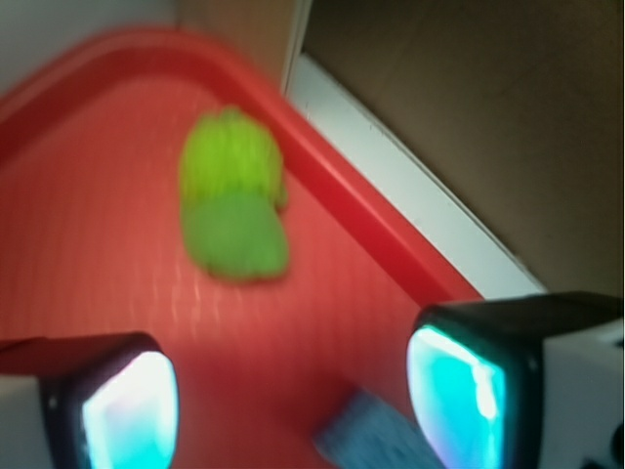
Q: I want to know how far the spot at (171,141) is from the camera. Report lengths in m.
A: The distance between the lens and the spot at (171,141) is 0.149 metres.
